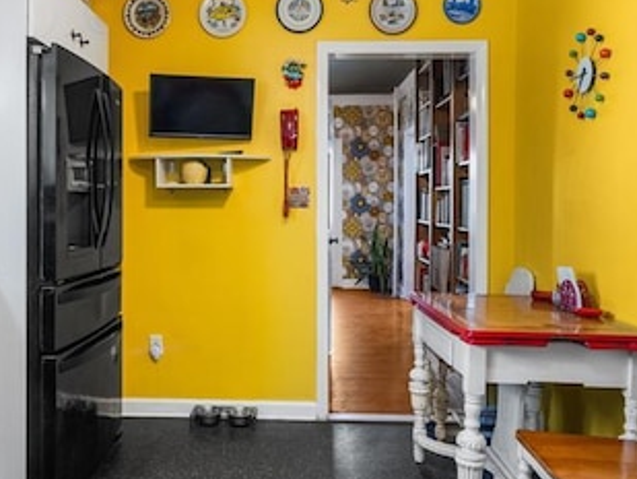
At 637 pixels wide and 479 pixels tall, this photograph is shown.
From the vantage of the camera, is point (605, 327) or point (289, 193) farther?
point (289, 193)

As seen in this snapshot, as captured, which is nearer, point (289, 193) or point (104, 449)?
point (104, 449)

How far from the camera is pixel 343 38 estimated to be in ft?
12.2

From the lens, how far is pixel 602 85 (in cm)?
261

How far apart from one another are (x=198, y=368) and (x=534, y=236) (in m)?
1.96

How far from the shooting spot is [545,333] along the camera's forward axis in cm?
207

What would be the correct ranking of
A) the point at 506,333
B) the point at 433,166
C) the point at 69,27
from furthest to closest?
the point at 433,166, the point at 69,27, the point at 506,333

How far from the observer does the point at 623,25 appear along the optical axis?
8.06 feet

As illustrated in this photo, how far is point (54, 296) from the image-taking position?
233 cm

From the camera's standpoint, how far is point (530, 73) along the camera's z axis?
3.42m

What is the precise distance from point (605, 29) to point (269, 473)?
7.48 ft

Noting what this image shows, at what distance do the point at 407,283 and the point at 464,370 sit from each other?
6.07 meters

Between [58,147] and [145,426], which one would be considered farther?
[145,426]

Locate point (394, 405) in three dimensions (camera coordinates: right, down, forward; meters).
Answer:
(0.45, 1.00, 3.93)

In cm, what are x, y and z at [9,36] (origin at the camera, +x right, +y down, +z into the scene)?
(-111, -73, 229)

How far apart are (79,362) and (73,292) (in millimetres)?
291

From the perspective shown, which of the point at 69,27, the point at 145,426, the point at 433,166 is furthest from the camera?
the point at 433,166

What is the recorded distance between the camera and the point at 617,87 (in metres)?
2.50

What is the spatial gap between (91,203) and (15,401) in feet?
2.78

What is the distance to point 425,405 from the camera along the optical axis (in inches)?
117

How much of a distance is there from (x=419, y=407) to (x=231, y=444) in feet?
3.21

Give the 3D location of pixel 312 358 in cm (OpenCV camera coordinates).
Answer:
(-4, 68, 373)

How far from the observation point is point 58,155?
2341 millimetres
